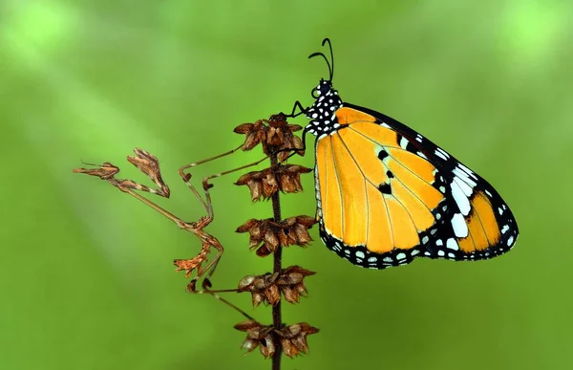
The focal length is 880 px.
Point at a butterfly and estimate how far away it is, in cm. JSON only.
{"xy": [396, 189], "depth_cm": 16.1}
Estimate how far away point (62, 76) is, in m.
0.194
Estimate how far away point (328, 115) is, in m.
0.159
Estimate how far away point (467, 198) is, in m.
0.154
